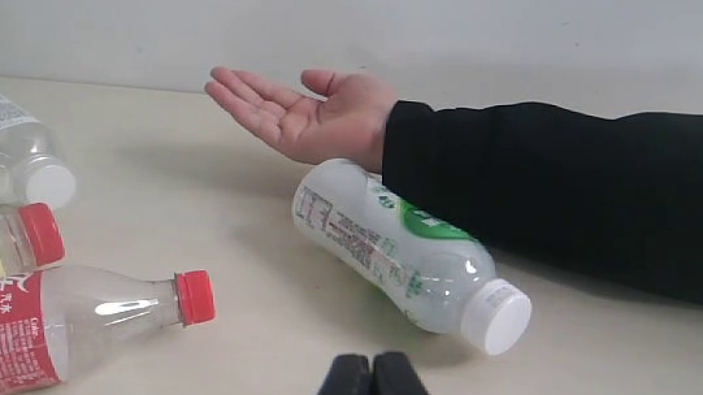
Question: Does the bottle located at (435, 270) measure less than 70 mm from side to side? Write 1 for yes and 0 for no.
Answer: 1

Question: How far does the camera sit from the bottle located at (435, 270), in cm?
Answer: It's about 35.5 cm away.

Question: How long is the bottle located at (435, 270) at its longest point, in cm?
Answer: I'd put the bottle located at (435, 270) at 17.1 cm.

